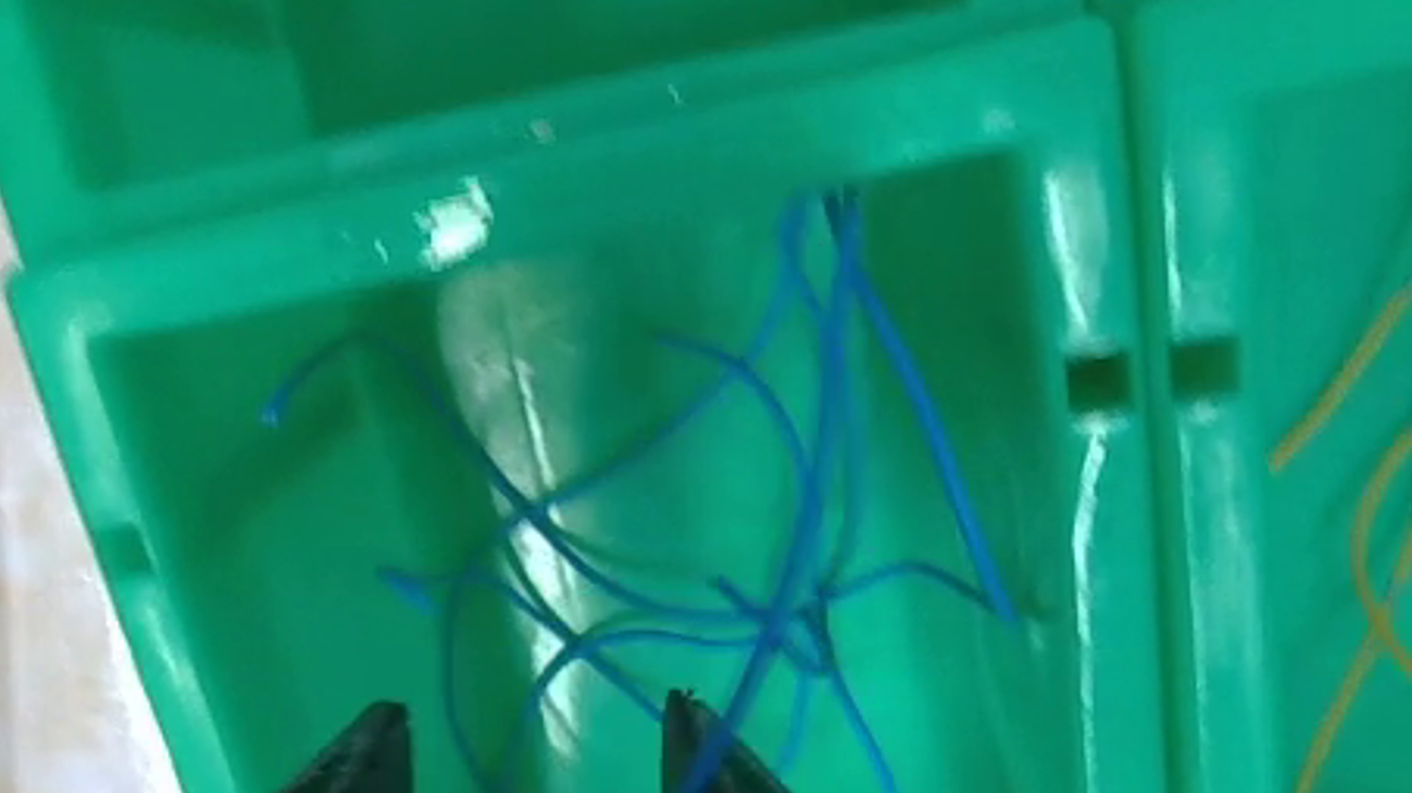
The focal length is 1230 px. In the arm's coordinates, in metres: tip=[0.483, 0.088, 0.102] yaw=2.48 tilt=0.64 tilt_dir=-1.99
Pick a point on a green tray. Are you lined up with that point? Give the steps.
Green tray: pixel (1294, 163)
Spot straight below the gripper: (618, 562)
Offset right in the picture ≈ 0.103 m
Offset up in the picture ≈ 0.070 m
Picture right, in the arm's axes = (cos(yaw), sin(yaw)) = (cos(2.48), sin(2.48)) = (-0.789, 0.614)
Picture up, in the arm's axes = (-sin(yaw), cos(yaw)) = (-0.614, -0.789)
Move = offset right × picture right + offset up × picture up = 0.103 × (-0.789, 0.614) + 0.070 × (-0.614, -0.789) = (-0.124, 0.008) m
Target = tip + move = (0.483, 0.088) + (-0.124, 0.008) = (0.359, 0.096) m
Distance to move = √((-0.124)² + 0.008²) = 0.124 m
Lined up (within 0.02 m)? 0.124 ≥ 0.02, so no
